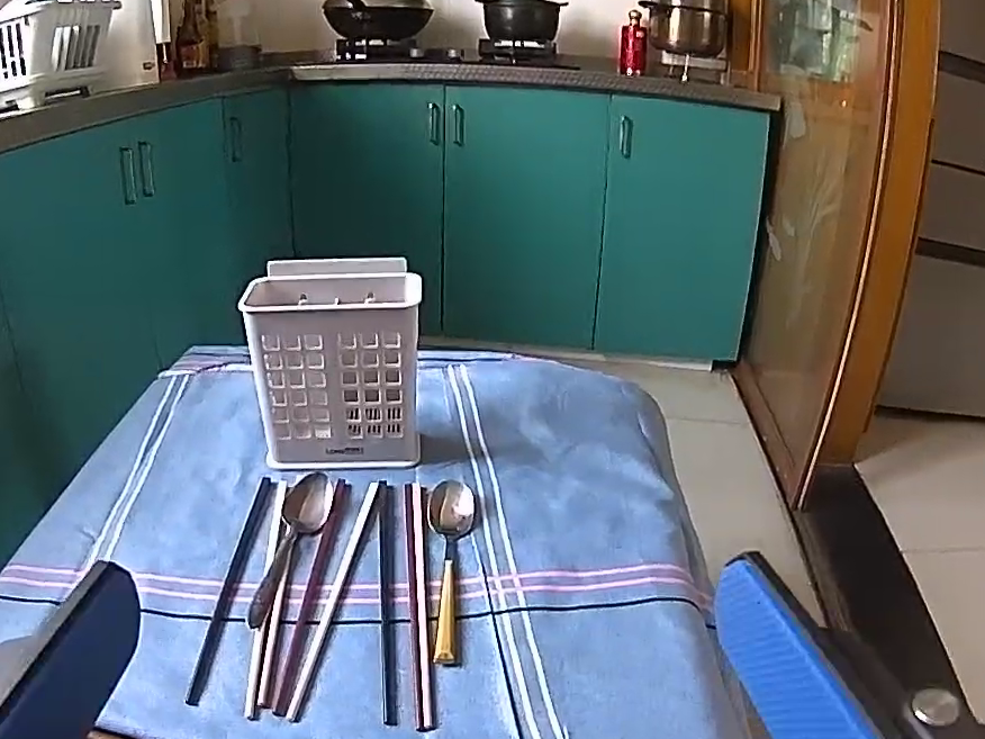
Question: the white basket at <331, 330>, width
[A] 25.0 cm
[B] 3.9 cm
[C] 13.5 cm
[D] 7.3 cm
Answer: C

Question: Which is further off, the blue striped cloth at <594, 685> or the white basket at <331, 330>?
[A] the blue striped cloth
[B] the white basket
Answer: B

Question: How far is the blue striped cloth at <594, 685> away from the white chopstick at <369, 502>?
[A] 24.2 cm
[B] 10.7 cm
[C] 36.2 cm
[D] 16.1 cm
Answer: A

